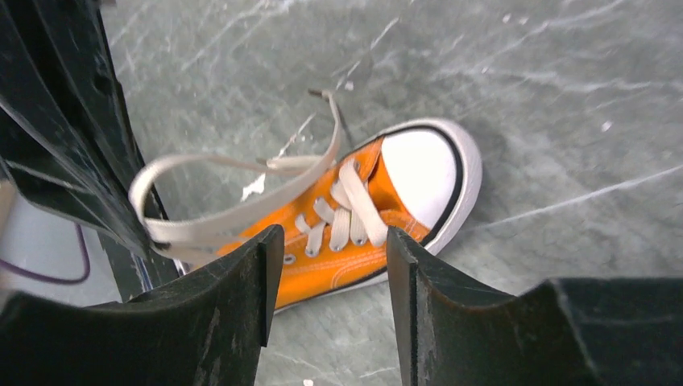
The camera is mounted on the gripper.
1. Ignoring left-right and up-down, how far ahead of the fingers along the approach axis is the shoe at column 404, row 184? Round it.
5cm
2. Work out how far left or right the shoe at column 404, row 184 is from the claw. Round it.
right: 4cm
